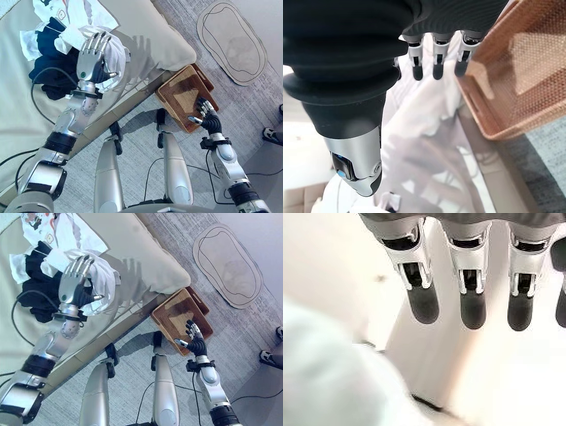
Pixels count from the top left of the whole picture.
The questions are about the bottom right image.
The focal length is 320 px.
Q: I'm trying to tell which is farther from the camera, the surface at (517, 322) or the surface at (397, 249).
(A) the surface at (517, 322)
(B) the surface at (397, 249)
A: A
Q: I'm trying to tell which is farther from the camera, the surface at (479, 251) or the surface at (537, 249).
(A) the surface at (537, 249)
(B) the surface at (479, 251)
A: B
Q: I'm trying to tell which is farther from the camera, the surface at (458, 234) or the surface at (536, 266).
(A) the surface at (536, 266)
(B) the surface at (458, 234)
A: A
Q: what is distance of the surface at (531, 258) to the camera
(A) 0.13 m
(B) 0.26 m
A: A
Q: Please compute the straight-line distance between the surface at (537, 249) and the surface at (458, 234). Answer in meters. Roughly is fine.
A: 0.03 m
